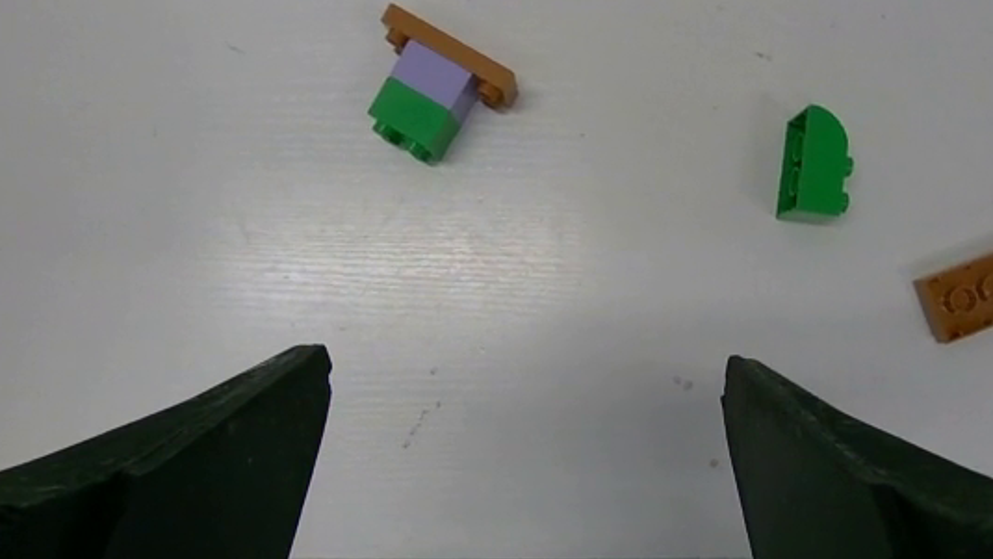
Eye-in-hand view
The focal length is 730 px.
If a perception system reported the purple lego at pixel [425, 71]'s side relative to the gripper in the camera view with left and right swapped by a bug, which side would it report, left or right?
A: right B: left
=> A: right
Suppose the green lego at pixel [817, 164] leans over sideways onto the purple lego at pixel [425, 71]. Which side of the green lego at pixel [817, 164] should be propped, left or right, camera's view?
A: left B: right
=> A: left
